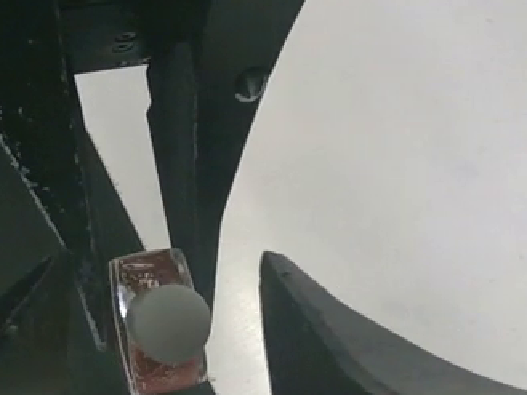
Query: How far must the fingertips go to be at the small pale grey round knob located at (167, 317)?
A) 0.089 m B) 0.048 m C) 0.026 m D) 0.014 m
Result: C) 0.026 m
